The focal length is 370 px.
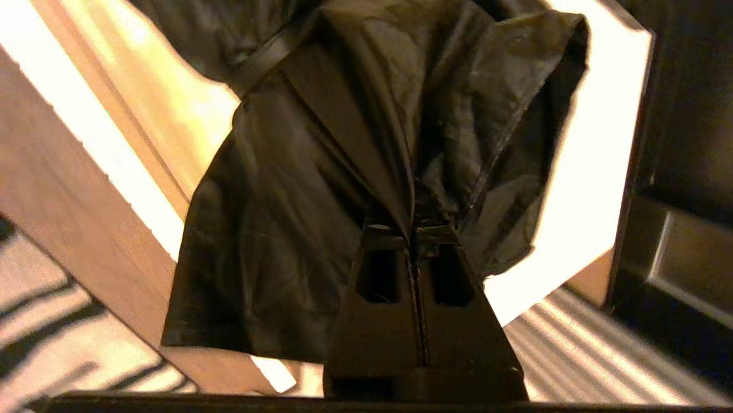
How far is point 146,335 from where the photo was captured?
0.699 metres

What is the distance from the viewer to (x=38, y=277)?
1.877 ft

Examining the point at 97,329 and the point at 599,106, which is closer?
the point at 599,106

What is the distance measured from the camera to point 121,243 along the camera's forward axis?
2.014 feet

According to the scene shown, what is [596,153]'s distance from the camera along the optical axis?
42.2 cm

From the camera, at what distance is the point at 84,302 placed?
0.619m

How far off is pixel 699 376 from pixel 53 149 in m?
1.012

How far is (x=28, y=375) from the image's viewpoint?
62.2 cm

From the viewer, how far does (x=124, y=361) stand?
696 mm

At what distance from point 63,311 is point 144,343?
15.0cm

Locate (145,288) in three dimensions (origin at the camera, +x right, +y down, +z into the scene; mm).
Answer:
(-398, 146, 663)

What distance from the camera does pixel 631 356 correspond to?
607mm

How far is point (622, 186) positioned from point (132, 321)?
831mm

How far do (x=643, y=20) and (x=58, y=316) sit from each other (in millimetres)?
900

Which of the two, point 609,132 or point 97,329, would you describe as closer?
point 609,132

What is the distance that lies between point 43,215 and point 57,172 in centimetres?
7.2

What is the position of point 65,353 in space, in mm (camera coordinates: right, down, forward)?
(-522, 253, 637)

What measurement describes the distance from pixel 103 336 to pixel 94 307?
0.215ft

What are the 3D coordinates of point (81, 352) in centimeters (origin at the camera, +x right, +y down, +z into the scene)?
(-50.4, 25.6, 64.9)

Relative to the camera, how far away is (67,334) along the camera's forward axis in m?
0.626

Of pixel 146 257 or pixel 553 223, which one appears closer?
pixel 553 223
